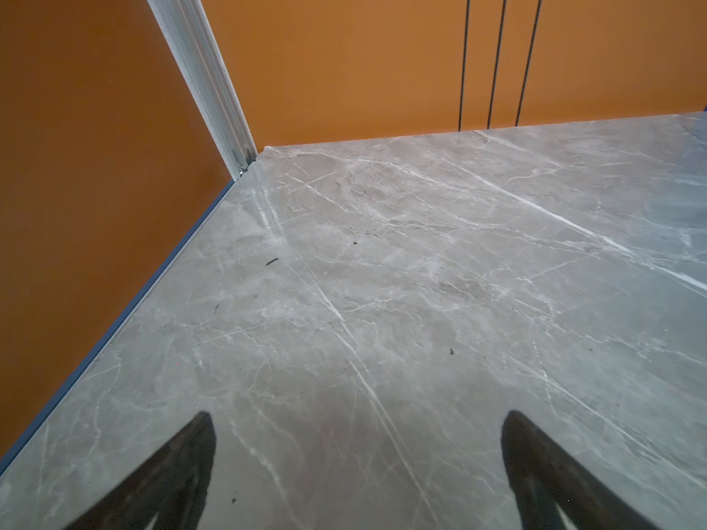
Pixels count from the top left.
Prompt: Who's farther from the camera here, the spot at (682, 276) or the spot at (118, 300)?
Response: The spot at (118, 300).

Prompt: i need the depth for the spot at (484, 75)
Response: 364 mm.

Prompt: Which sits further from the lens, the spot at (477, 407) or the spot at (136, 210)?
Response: The spot at (136, 210).

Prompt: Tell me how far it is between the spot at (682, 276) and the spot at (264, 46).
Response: 479 mm.

